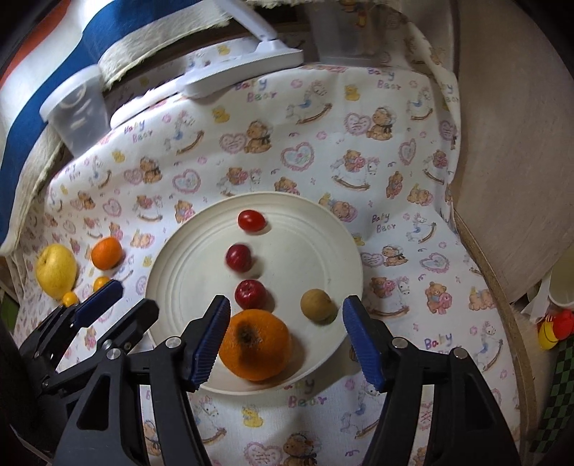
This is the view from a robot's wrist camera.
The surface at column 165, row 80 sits 21.7cm from the camera.
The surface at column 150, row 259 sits 23.7cm from the camera.
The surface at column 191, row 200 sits 25.4cm from the camera.
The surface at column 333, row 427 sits 11.2cm from the camera.
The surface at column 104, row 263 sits 21.6cm from the camera.
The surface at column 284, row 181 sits 24.8cm from the camera.
